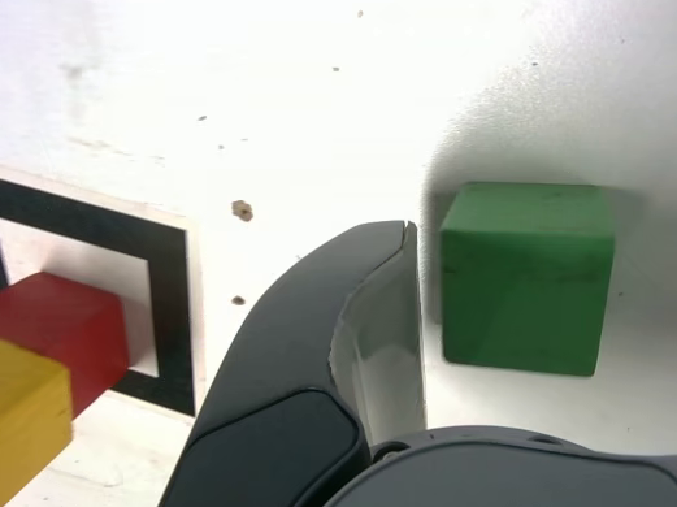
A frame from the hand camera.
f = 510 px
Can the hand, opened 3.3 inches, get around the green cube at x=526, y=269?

yes

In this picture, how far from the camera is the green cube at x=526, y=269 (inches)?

4.7

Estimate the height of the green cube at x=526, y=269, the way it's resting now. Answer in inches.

1.7

